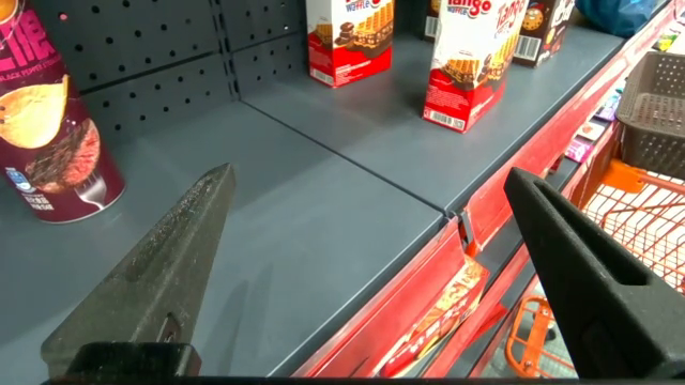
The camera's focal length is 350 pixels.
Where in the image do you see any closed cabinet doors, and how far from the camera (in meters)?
not in the image
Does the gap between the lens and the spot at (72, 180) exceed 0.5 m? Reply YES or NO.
NO
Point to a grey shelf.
(320, 214)
